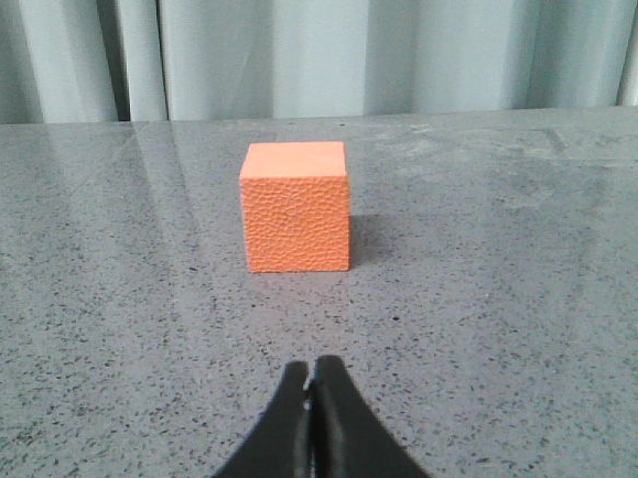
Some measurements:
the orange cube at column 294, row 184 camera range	29 cm.
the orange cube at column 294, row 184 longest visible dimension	8 cm.
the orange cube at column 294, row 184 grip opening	6 cm.
